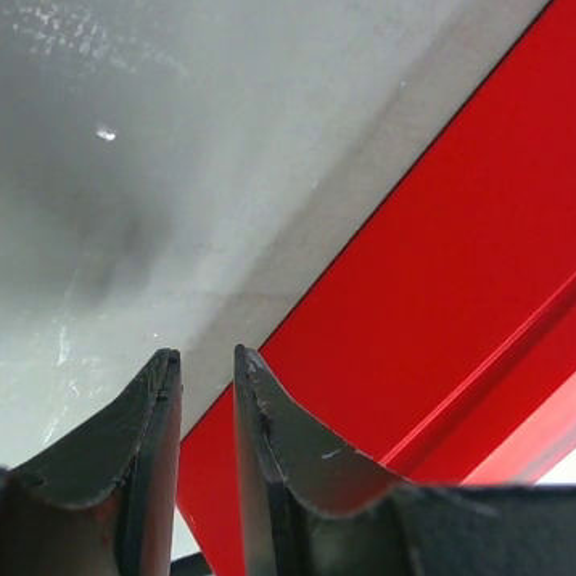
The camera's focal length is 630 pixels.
Along the gripper's pointing direction, how far is the fingertip plane from the box at x=515, y=218? I need it in m. Leave out the unit.

0.037

In this wrist-cam shot, is the box at x=515, y=218 right of the fingers?

yes

